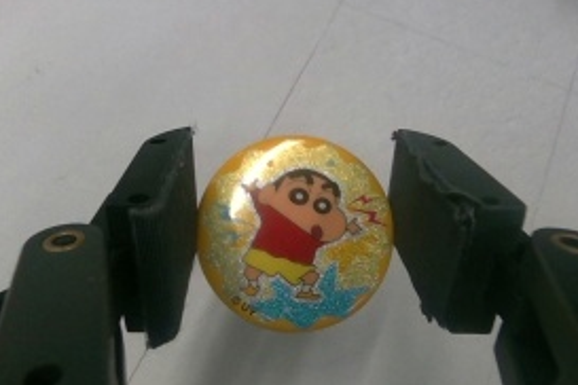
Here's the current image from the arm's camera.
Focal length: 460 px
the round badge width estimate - 3.8 cm
